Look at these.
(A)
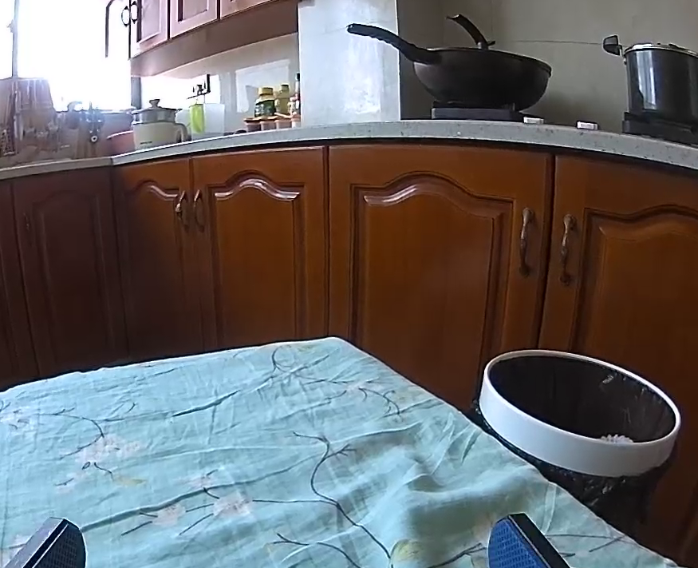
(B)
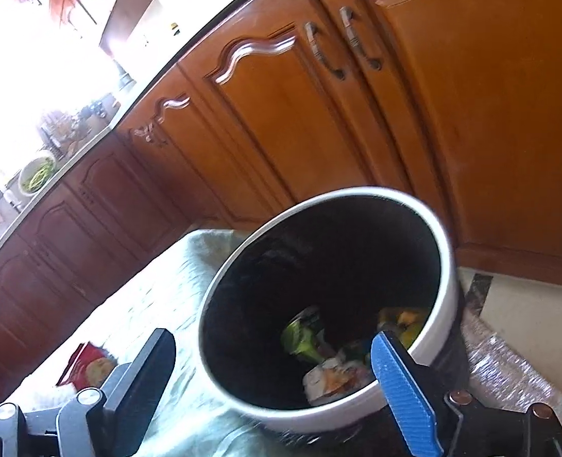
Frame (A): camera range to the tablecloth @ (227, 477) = 32.1 centimeters
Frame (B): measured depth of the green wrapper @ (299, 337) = 30.3 centimeters
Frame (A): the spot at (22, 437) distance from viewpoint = 34.6 centimeters
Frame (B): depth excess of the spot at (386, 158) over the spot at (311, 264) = 26.1 centimeters
